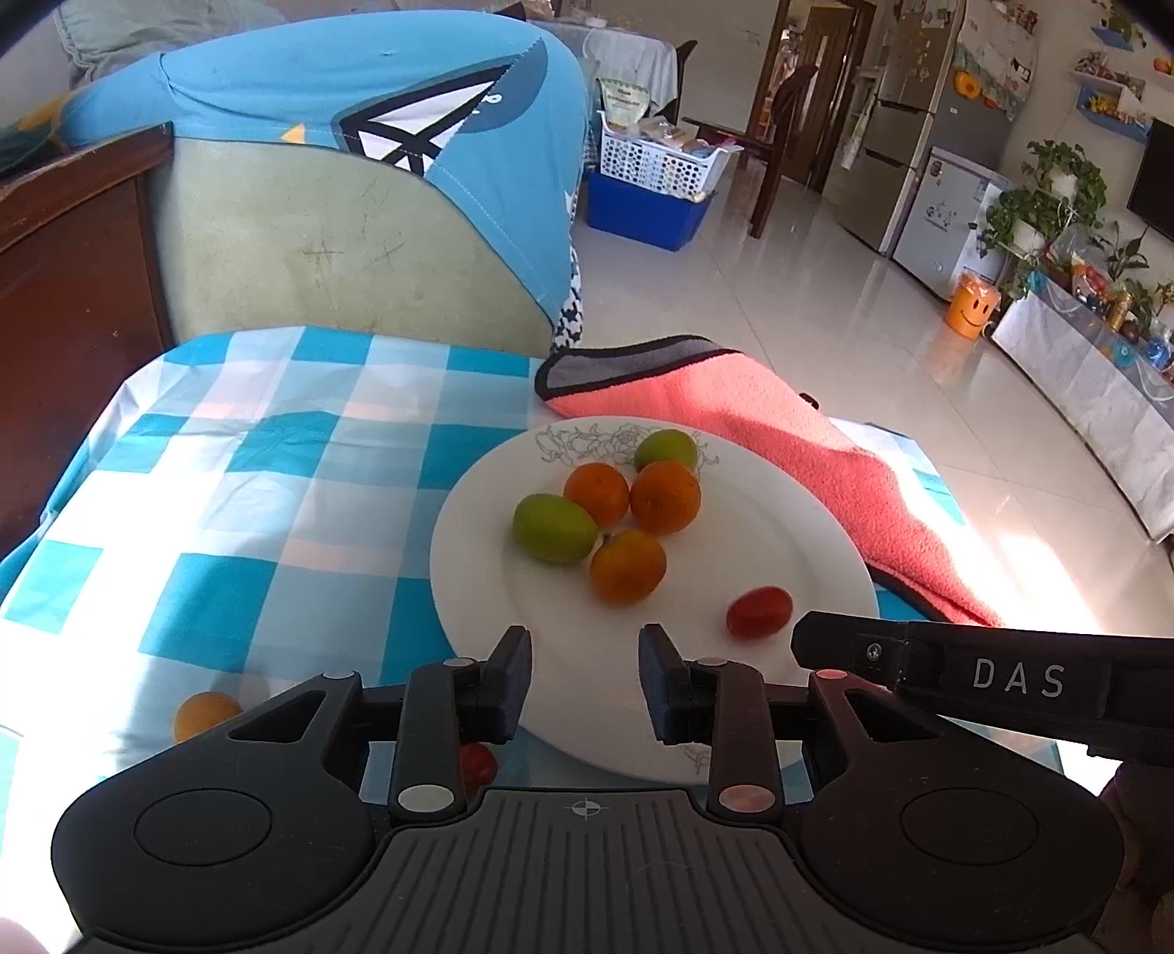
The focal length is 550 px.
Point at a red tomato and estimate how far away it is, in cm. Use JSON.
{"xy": [760, 610], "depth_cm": 21.5}
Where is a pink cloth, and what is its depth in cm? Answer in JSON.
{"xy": [727, 395], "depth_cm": 33.4}
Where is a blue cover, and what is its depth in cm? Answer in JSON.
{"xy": [467, 100], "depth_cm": 25.5}
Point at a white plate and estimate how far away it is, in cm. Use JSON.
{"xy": [760, 531], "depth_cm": 27.3}
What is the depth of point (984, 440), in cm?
120.3
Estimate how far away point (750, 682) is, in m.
0.095
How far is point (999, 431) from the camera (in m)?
1.278
